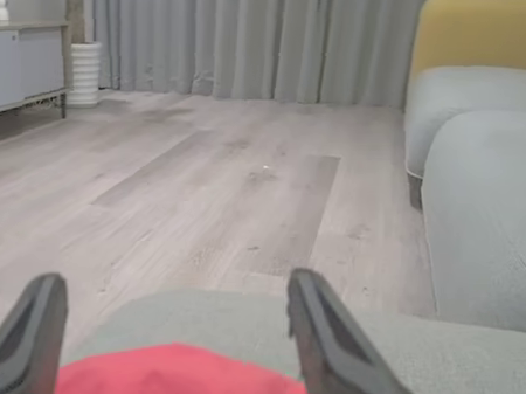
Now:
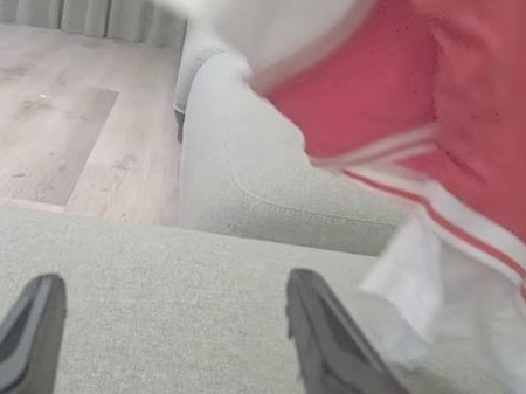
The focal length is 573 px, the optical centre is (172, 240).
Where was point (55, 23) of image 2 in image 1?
[268, 94]
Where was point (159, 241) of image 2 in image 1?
[480, 347]
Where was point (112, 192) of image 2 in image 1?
[349, 264]
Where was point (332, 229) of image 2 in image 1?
out of view
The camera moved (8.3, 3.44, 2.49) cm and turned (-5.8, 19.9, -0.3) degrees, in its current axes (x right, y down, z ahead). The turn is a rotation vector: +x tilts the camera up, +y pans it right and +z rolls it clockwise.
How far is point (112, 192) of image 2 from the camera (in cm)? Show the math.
In image 1: (349, 264)
Lens distortion: small
Corrected for the turn = (349, 264) rotated by (5.8, -19.9, 0.3) degrees = (145, 206)
Shift in x = 145 - 112 = 33 px
Pixels from centre = 145 - 172 = -27 px
Depth = (focal length · move right - pixels from centre · move ahead) / shift = (573 · 8.3 - (-27) · 2.49) / 33 = (4755.9 - (-67.23)) / 33 = 4823.13 / 33 = 146.2 cm
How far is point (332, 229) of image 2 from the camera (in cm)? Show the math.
In image 1: out of view, so can't triangulate
Depth ≈ 69.2 cm
